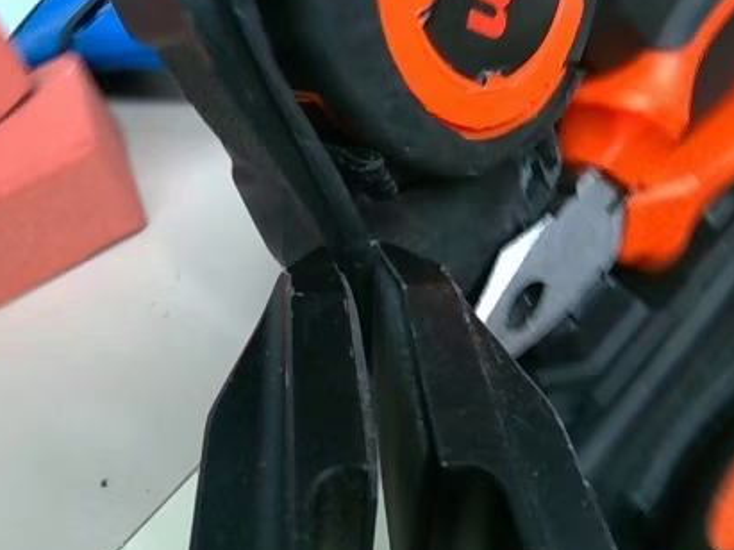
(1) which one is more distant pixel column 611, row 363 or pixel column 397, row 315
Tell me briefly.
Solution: Looks like pixel column 611, row 363.
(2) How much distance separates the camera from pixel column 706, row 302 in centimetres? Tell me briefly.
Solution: The camera is 13.8 centimeters from pixel column 706, row 302.
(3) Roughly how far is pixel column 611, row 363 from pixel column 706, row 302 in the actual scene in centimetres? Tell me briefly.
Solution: approx 2.5 centimeters
